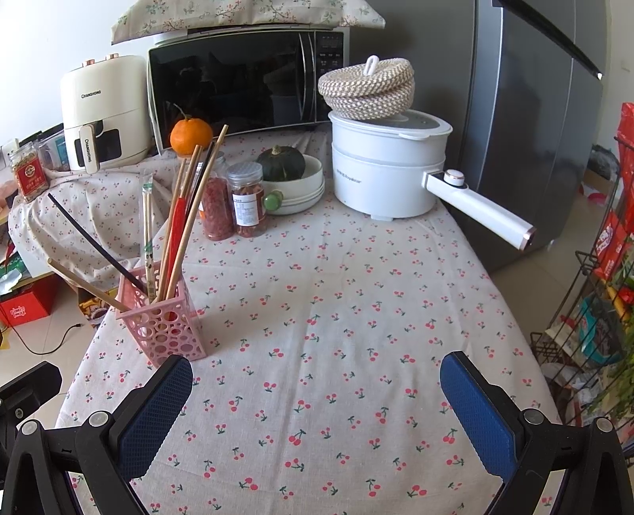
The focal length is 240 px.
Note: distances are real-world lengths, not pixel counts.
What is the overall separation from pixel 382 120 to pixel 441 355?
1.300ft

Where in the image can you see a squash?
(281, 165)

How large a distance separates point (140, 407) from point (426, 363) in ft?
1.009

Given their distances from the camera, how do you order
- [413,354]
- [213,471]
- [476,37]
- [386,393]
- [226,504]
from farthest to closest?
1. [476,37]
2. [413,354]
3. [386,393]
4. [213,471]
5. [226,504]

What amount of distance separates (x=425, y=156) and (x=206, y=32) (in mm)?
516

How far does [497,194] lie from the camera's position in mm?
619

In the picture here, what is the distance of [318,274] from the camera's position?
43.4 cm

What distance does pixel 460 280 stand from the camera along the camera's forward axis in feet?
1.374

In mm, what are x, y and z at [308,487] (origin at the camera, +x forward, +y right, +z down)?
(208, -9, 197)

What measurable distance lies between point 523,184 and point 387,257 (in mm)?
541

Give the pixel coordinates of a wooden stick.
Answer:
[85,286]

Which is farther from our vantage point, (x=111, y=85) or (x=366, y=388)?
(x=111, y=85)

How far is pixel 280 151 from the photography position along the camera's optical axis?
53.4 centimetres

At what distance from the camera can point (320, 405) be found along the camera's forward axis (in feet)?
0.909

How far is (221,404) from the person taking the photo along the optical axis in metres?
0.273

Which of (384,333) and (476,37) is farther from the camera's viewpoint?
(476,37)

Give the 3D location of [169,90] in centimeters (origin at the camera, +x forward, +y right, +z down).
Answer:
(48.4, -31.9, -37.7)

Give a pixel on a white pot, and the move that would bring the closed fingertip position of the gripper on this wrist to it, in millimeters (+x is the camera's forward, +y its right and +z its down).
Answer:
(386, 169), offset (340, 113, -200)

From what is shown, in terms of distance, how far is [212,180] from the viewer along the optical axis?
0.435 m

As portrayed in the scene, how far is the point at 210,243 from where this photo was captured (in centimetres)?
49.1
